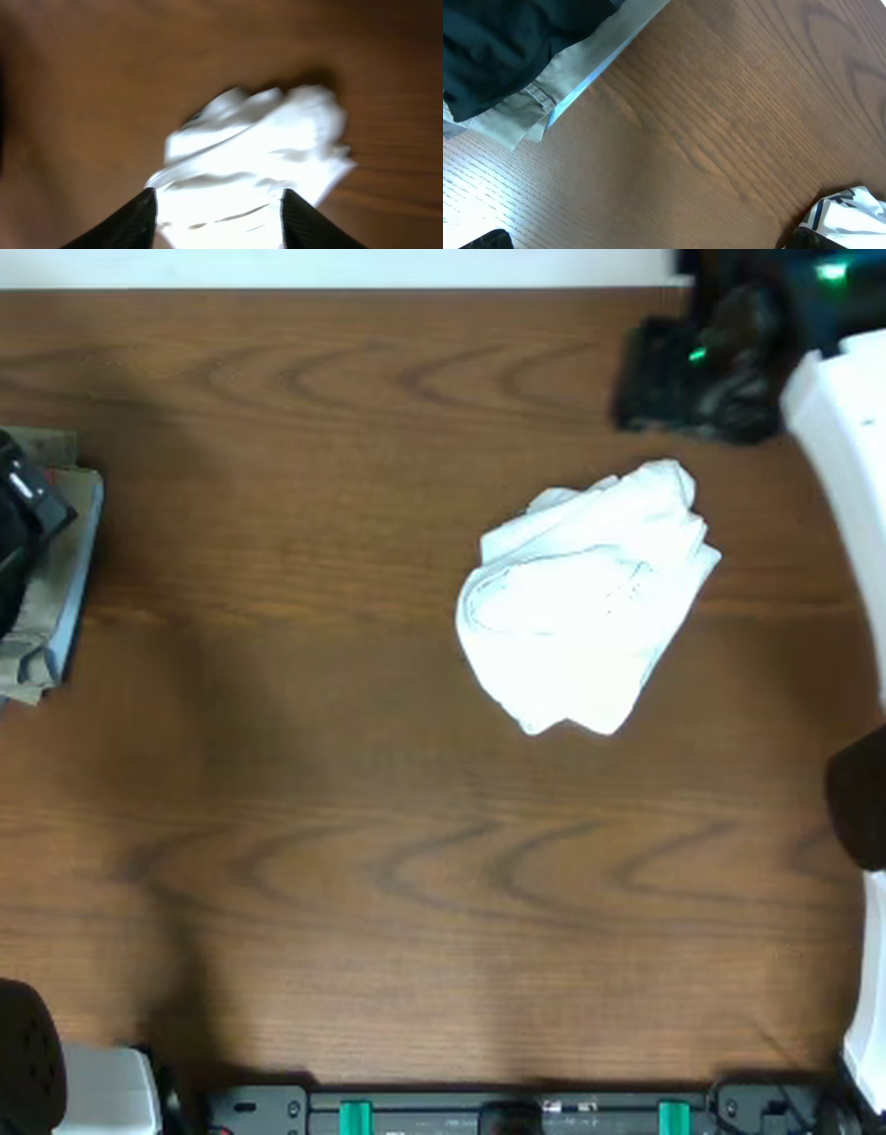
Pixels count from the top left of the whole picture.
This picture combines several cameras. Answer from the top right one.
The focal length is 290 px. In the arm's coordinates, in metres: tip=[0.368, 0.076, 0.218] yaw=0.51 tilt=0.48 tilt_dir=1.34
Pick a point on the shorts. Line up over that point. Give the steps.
Shorts: pixel (477, 32)
Going straight down, the gripper lands at: (577, 149)
Gap right in the picture ≈ -0.074 m
Gap up in the picture ≈ 0.094 m
Picture right, in the arm's axes = (cos(yaw), sin(yaw)) = (cos(0.51), sin(0.51)) = (0.873, 0.488)
Picture up, in the arm's axes = (-sin(yaw), cos(yaw)) = (-0.488, 0.873)
Move = gap right * picture right + gap up * picture up = -0.074 * (0.873, 0.488) + 0.094 * (-0.488, 0.873) = (-0.110, 0.046) m
New position = tip + move = (0.368, 0.076) + (-0.110, 0.046) = (0.258, 0.122) m
Distance to move = sqrt((-0.110)^2 + 0.046^2) = 0.119 m
Lined up to begin with (within 0.02 m)? 0.119 >= 0.02, so no
